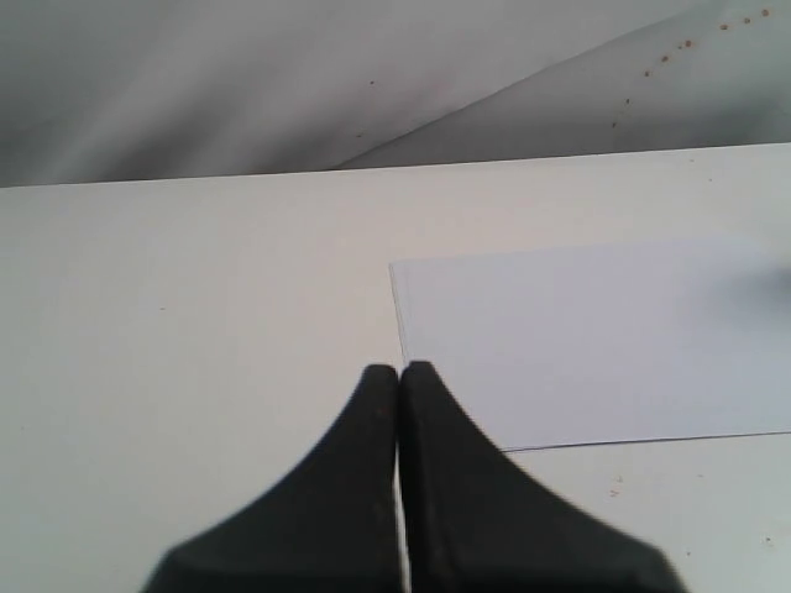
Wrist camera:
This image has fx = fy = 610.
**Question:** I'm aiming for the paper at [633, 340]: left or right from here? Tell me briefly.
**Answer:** The answer is right.

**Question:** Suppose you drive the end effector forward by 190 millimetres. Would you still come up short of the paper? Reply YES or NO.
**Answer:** YES

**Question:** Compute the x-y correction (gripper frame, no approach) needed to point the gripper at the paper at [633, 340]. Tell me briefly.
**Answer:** You'd move 176 millimetres to the right and 136 millimetres down.

